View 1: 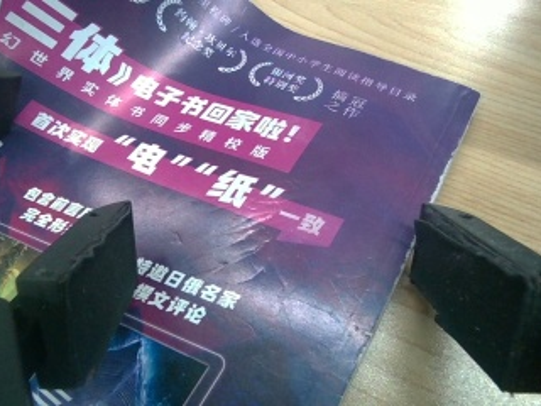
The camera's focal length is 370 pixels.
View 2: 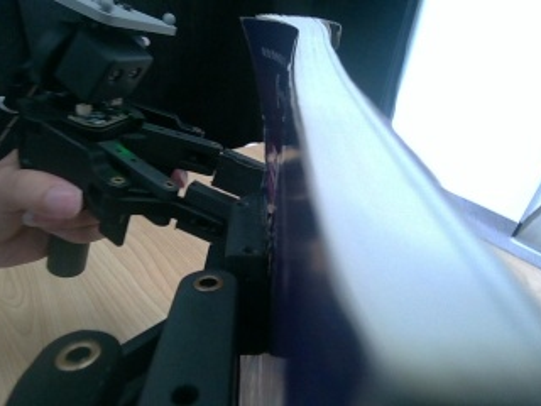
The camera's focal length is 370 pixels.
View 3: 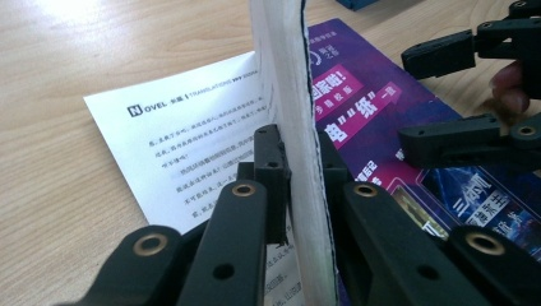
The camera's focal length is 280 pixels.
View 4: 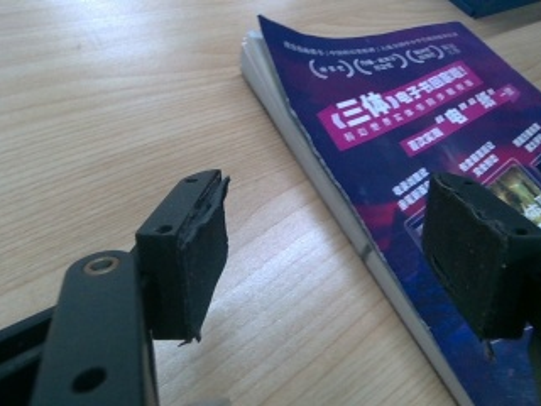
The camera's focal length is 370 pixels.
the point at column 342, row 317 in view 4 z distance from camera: 141 millimeters.
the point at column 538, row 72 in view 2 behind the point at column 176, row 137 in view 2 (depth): 1226 millimeters.
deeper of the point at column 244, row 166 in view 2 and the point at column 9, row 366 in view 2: The point at column 9, row 366 in view 2.
